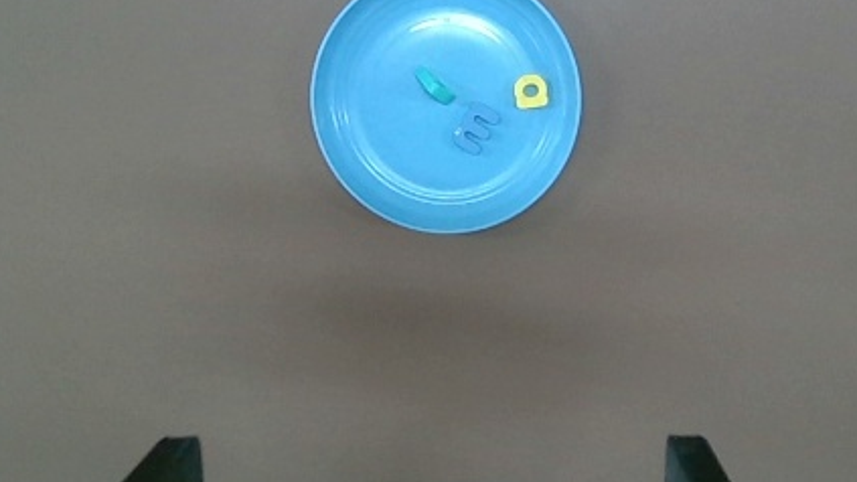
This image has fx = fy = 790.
Straight-line range from the fingertips to the blue plate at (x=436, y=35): 446 mm.
